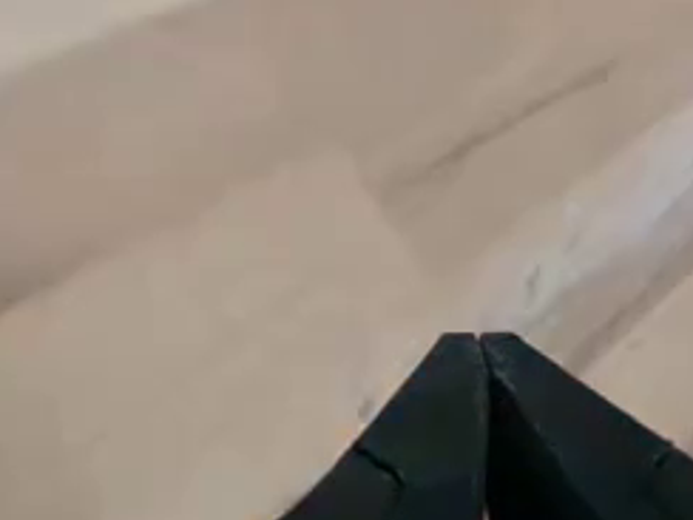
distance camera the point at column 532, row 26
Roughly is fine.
0.28 m
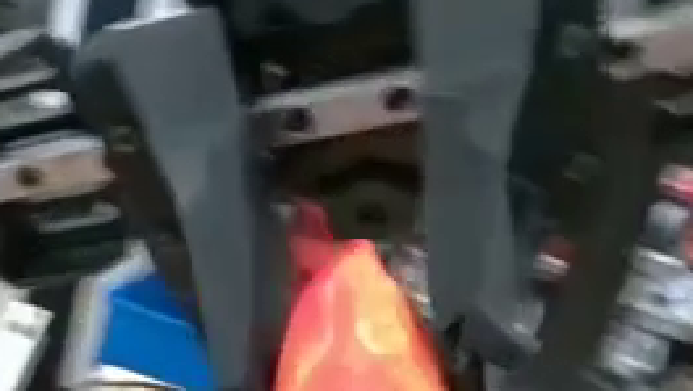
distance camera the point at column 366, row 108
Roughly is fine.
0.17 m
